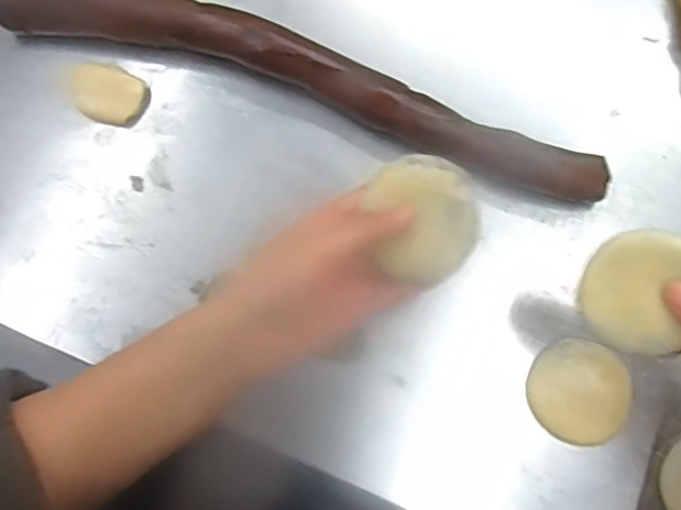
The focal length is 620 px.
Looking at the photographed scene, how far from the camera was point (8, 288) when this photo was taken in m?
0.430

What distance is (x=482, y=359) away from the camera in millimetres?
435

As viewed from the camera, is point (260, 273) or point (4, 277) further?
point (4, 277)

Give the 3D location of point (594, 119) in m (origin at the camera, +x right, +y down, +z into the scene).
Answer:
(0.186, -0.100, 0.440)

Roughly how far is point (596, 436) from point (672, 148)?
210 mm

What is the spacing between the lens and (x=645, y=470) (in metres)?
0.390

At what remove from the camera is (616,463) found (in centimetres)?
39.9

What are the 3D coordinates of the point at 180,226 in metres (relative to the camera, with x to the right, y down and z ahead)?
(-0.112, -0.021, 0.444)

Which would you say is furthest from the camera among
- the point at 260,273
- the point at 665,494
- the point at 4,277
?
the point at 4,277

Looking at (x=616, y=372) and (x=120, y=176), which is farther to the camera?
(x=120, y=176)

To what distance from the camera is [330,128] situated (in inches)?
17.51

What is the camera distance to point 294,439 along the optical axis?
1.375 ft

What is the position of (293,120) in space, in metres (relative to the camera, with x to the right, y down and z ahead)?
(-0.034, -0.099, 0.446)

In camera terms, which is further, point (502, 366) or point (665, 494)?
point (502, 366)

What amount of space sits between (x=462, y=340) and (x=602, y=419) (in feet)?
0.328

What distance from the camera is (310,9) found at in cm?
47.4

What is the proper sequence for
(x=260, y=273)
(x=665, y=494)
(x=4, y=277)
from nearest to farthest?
1. (x=260, y=273)
2. (x=665, y=494)
3. (x=4, y=277)

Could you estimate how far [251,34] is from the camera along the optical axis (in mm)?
427

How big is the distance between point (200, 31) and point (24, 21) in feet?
0.435

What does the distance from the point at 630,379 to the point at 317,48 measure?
0.303 m

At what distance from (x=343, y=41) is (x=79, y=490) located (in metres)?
0.340

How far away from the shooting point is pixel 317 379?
42.6 centimetres

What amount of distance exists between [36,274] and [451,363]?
28.8 centimetres
